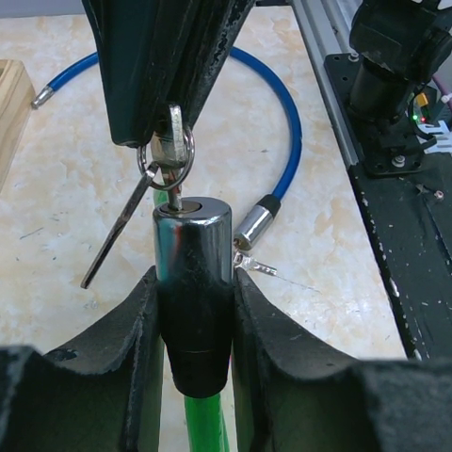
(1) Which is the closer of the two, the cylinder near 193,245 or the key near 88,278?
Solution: The nearer one is the cylinder.
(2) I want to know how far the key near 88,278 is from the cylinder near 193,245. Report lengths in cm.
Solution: About 29.5 centimetres, straight-line.
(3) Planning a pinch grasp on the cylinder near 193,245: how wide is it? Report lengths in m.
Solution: I'd put it at 0.020 metres.
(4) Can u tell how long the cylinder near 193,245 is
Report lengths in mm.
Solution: It measures roughly 59 millimetres.
